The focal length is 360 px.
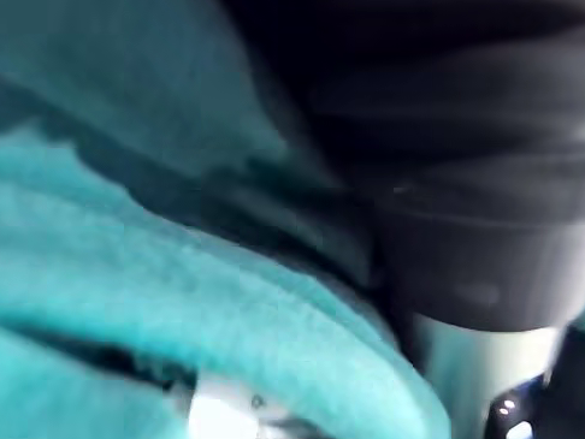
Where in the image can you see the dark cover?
(470, 98)

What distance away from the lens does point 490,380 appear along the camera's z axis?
16.3 centimetres

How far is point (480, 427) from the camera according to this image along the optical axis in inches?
6.72

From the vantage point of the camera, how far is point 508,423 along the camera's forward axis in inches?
7.01

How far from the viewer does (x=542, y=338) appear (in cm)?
16.4
